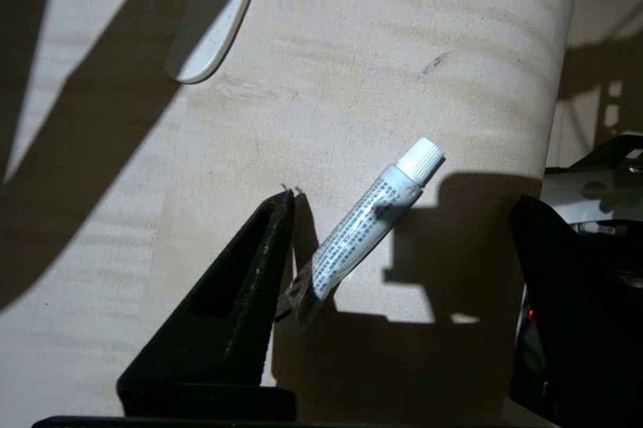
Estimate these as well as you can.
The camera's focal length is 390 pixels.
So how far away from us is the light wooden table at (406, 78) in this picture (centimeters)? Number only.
12.7
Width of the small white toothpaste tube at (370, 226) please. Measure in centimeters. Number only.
1.4
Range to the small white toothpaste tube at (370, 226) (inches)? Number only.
4.6
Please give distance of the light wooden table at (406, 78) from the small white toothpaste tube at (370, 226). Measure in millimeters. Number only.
51
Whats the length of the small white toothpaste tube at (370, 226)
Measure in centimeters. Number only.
7.3
